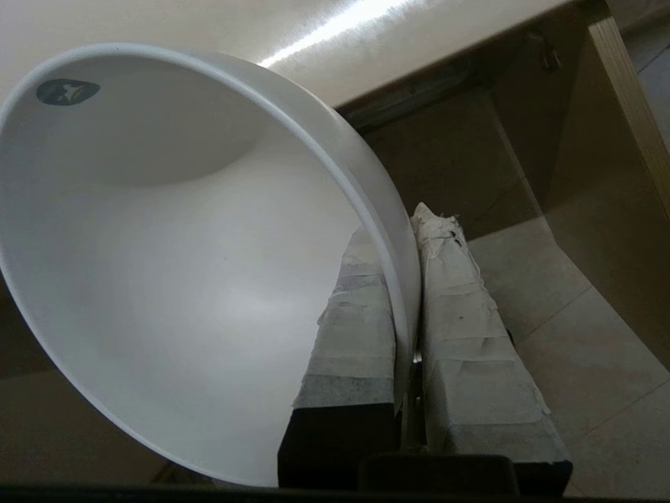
- more distant of the point at (617, 441) / the point at (647, 59): The point at (617, 441).
- depth of the point at (560, 290): 114 centimetres.
- viewer distance to the point at (2, 41): 33 centimetres.
- the point at (590, 110) z-depth: 36 centimetres.
- the point at (630, 460) depth value: 126 centimetres.
